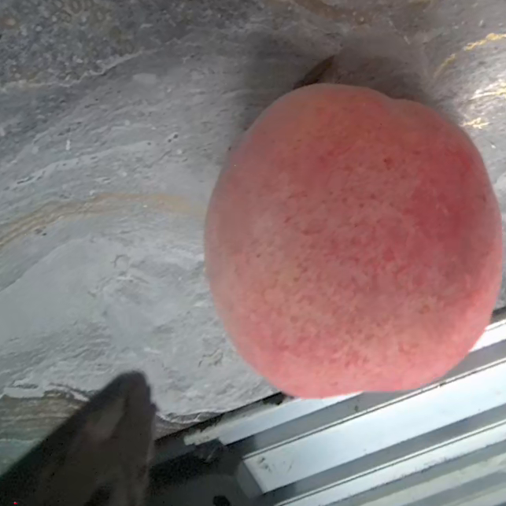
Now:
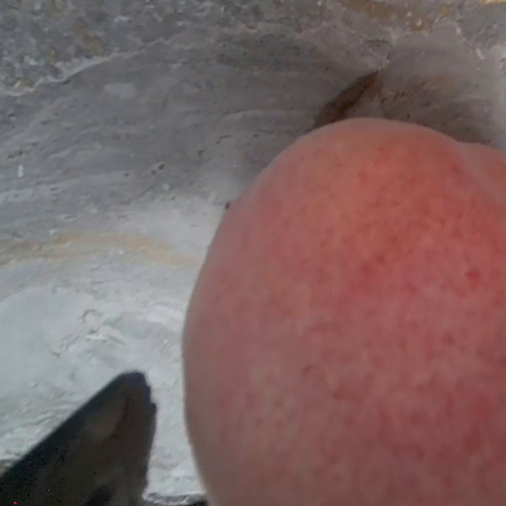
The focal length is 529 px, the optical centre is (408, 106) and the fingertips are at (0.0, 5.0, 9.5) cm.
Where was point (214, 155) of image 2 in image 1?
[215, 125]
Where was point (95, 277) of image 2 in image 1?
[124, 227]
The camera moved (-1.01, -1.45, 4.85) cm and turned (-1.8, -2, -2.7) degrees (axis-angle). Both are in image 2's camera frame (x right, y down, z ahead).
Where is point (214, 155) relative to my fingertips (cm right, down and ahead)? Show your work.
Match in image 1: (215, 125)
Lens distortion: small
Corrected for the turn = (215, 125) rotated by (1.8, 2, 2.7) degrees = (235, 100)
Disparity in y = 100 - 155 = -55 px
Pixels from centre = 100 - 106 = -6 px
Depth = (focal length * move down - pixels from centre * move ahead) / disparity = (529 * (-1.45) - (-6) * 4.85) / (-55) = (-767.05 - (-29.1)) / (-55) = -737.95 / (-55) = 13.4 cm
Right of the camera = (x - centre x) * depth / focal length = (214 - 408) * 13.4 / 529 = -4.9 cm
Down from the camera = (y - centre y) * depth / focal length = (155 - 106) * 13.4 / 529 = 1.2 cm
From the fingertips = (right, down, depth) - fingertips = (-4.9, 1.2, 13.4) - (0.0, 5.0, 9.5) = (-4.9, -3.8, 3.9) cm
Is that point where the fingertips would close? no
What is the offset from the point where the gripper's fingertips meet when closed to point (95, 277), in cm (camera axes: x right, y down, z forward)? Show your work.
Match in image 1: (124, 227)
Lens distortion: small
Corrected for the turn = (124, 227) rotated by (1.8, 2, 2.7) degrees = (144, 195)
Disparity in y = 195 - 277 = -82 px
Pixels from centre = 195 - 106 = 89 px
Depth = (focal length * move down - pixels from centre * move ahead) / disparity = (529 * (-1.45) - 89 * 4.85) / (-82) = (-767.05 - 431.65) / (-82) = -1198.7 / (-82) = 14.6 cm
Right of the camera ~ -8.6 cm
Down from the camera ~ 4.4 cm
From the fingertips = (right, down, depth) - fingertips = (-8.6, 4.4, 14.6) - (0.0, 5.0, 9.5) = (-8.6, -0.6, 5.1) cm
Is that point where the fingertips would close? no
